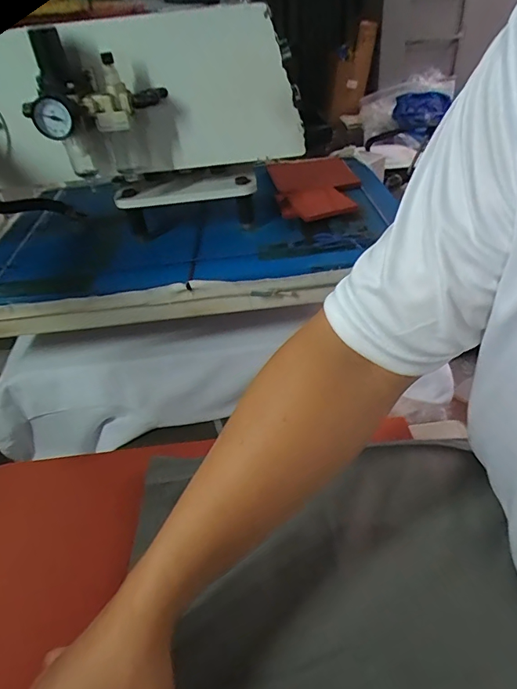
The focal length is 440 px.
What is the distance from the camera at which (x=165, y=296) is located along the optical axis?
1.763ft

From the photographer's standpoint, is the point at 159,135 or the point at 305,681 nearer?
the point at 305,681

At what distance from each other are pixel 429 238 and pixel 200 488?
0.211m

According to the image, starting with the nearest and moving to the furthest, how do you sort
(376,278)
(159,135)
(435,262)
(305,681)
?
1. (435,262)
2. (376,278)
3. (305,681)
4. (159,135)

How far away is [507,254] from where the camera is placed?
0.762 feet

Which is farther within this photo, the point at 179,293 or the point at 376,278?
the point at 179,293

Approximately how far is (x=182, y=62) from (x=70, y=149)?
0.180m

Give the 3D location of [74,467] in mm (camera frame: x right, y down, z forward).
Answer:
(-199, 132, 477)

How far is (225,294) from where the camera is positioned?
0.545 metres

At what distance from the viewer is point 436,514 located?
40.1cm

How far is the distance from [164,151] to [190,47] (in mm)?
158

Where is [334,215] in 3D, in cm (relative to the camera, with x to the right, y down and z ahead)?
(10.7, -18.1, 62.0)

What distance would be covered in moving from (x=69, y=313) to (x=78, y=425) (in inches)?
7.24

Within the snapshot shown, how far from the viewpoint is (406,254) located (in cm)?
26.2

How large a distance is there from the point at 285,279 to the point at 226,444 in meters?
0.284

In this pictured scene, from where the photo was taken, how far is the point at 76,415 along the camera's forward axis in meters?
0.636

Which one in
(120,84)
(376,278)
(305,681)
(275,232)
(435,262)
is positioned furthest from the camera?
(275,232)

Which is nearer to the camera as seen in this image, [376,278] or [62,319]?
[376,278]

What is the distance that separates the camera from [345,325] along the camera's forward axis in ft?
0.951

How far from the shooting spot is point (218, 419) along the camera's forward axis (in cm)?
63.0

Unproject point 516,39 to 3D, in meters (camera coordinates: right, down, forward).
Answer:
(0.119, -0.141, 0.205)

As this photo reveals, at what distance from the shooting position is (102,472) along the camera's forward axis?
464 mm

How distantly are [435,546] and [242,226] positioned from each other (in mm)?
457
